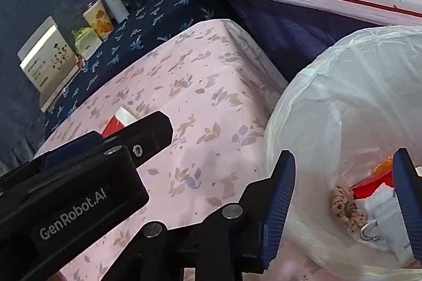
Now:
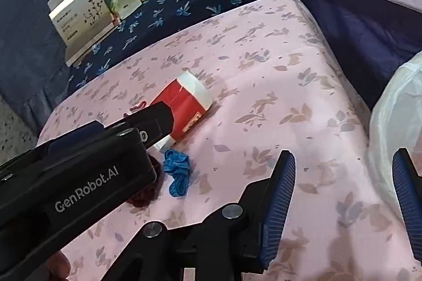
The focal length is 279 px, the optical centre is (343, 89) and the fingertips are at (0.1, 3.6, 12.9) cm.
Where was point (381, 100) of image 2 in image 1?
[276, 109]
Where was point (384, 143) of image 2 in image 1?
[271, 154]
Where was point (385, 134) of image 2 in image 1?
[274, 144]
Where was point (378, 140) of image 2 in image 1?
[266, 151]
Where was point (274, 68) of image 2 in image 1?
[194, 92]
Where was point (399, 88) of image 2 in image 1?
[294, 95]
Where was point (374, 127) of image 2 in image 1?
[265, 139]
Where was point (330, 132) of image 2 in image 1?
[233, 147]
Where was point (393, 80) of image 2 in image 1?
[288, 89]
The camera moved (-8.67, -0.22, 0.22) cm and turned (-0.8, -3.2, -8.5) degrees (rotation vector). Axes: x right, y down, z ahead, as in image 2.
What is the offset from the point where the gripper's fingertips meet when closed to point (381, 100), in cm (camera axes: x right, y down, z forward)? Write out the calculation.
Match in image 1: (276, 109)
Lens distortion: small
Corrected for the turn = (276, 109) rotated by (0.8, 3.2, 8.5) degrees = (290, 96)
Disparity in x = 290 - 381 = -91 px
Pixels from centre = 290 - 343 = -53 px
Depth = (focal length * move right - pixels from centre * move ahead) / disparity = (279 * (-8.67) - (-53) * 0.22) / (-91) = (-2418.93 - (-11.66)) / (-91) = -2407.27 / (-91) = 26.5 cm
Right of the camera = (x - centre x) * depth / focal length = (381 - 343) * 26.5 / 279 = 3.6 cm
Down from the camera = (y - centre y) * depth / focal length = (100 - 89) * 26.5 / 279 = 1.0 cm
From the fingertips = (right, down, depth) - fingertips = (3.6, 1.0, 26.5) - (0.1, 3.6, 12.9) = (3.5, -2.6, 13.6) cm
If I closed now, would that point be between the fingertips? no
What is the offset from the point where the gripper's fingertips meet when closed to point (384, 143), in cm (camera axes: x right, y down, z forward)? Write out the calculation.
Match in image 1: (271, 154)
Lens distortion: small
Corrected for the turn = (271, 154) rotated by (0.8, 3.2, 8.5) degrees = (279, 139)
Disparity in x = 279 - 384 = -105 px
Pixels from centre = 279 - 343 = -64 px
Depth = (focal length * move right - pixels from centre * move ahead) / disparity = (279 * (-8.67) - (-64) * 0.22) / (-105) = (-2418.93 - (-14.08)) / (-105) = -2404.85 / (-105) = 22.9 cm
Right of the camera = (x - centre x) * depth / focal length = (384 - 343) * 22.9 / 279 = 3.4 cm
Down from the camera = (y - centre y) * depth / focal length = (143 - 89) * 22.9 / 279 = 4.4 cm
From the fingertips = (right, down, depth) - fingertips = (3.4, 4.4, 22.9) - (0.1, 3.6, 12.9) = (3.3, 0.8, 10.0) cm
If I closed now, would that point be between the fingertips? no
